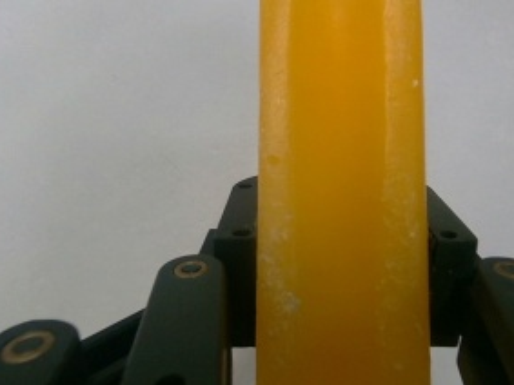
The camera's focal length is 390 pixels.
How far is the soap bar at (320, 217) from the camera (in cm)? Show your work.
Real size ≈ 3.3 cm
Edge pixels: (258, 217), (425, 217)
Size in pixels = 425 - 258 = 167 px
Depth = focal length * real size / size in pixels = 390 * 3.3 / 167 = 7.7 cm
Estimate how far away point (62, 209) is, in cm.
16.4
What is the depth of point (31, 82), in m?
0.171
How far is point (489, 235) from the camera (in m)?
0.183
